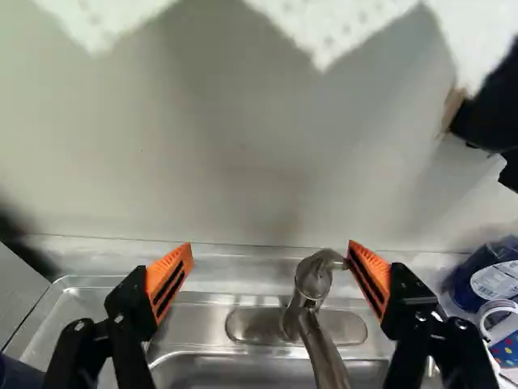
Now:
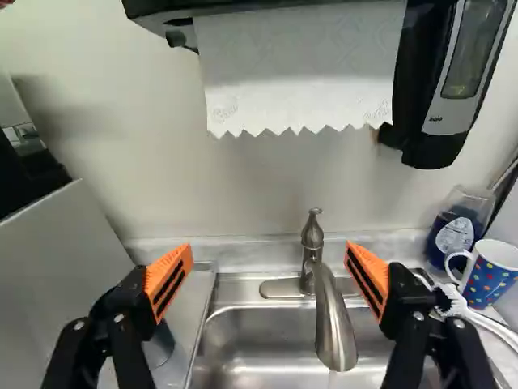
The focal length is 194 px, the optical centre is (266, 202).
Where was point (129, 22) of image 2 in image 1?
out of view
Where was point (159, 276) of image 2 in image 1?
on the gripper
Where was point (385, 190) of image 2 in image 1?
[427, 205]
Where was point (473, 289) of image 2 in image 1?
[508, 350]
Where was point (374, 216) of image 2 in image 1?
[397, 235]
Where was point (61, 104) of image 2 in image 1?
out of view
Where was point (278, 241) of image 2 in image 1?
[258, 257]
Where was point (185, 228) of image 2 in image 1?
[117, 229]
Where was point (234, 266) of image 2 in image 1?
[193, 281]
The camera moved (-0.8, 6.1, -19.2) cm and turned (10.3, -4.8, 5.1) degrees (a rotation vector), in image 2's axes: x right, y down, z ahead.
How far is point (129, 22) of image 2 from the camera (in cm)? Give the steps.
Same point in image 1: out of view, so can't triangulate
Depth: about 32.0 cm
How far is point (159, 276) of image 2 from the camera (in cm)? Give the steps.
Same point in image 1: it moves with the camera, so can't triangulate
Depth: about 13.0 cm
